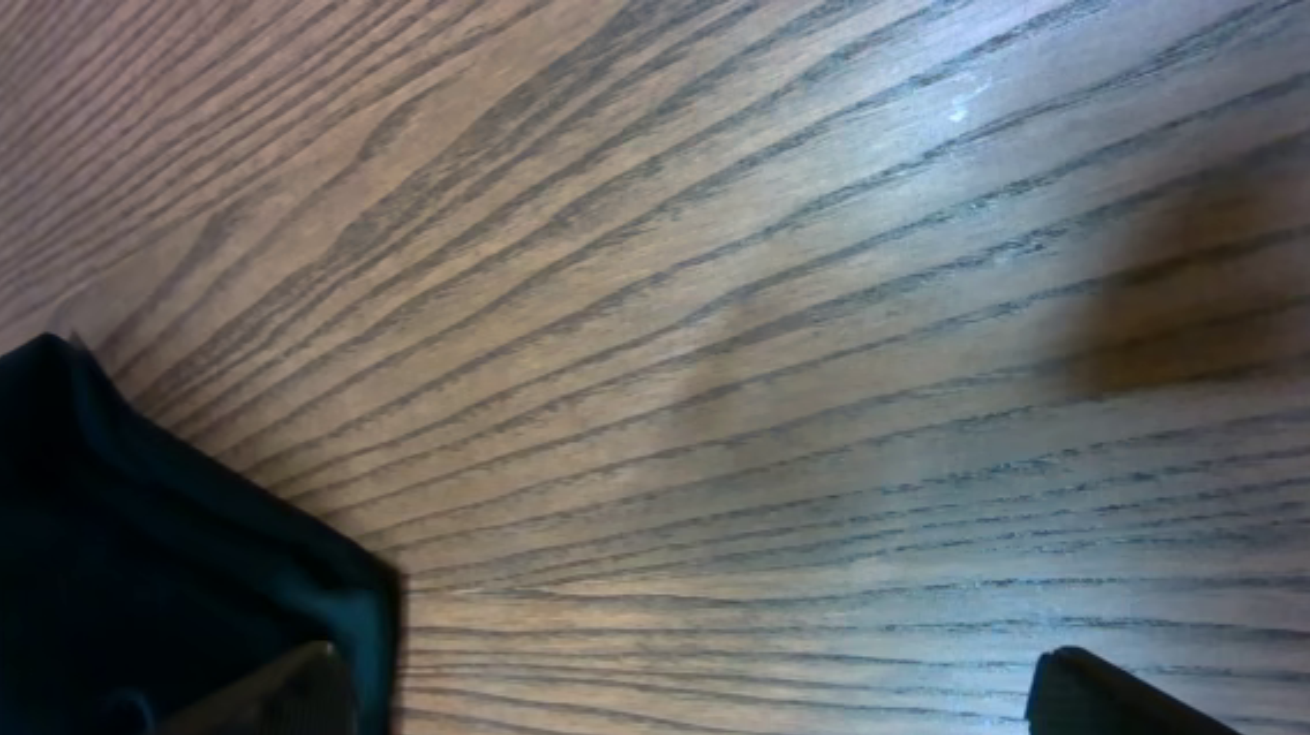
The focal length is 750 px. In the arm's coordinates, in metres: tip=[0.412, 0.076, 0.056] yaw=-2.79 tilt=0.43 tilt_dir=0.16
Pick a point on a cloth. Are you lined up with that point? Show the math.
Cloth: at (151, 577)
Going straight down, the gripper lands at: (822, 486)
Offset right in the image ≈ -0.219 m
Offset up in the image ≈ -0.071 m
Image right, in the arm's axes = (cos(yaw), sin(yaw)) = (cos(-2.79), sin(-2.79)) = (-0.939, -0.344)
Image up, in the arm's axes = (-sin(yaw), cos(yaw)) = (0.344, -0.939)
Move = offset right × image right + offset up × image up = -0.219 × (-0.939, -0.344) + (-0.071) × (0.344, -0.939) = (0.181, 0.142) m
Goal = tip + move = (0.412, 0.076) + (0.181, 0.142) = (0.593, 0.218) m
Distance to move = √(0.181² + 0.142²) = 0.230 m
Lined up (within 0.02 m)? 0.230 ≥ 0.02, so no
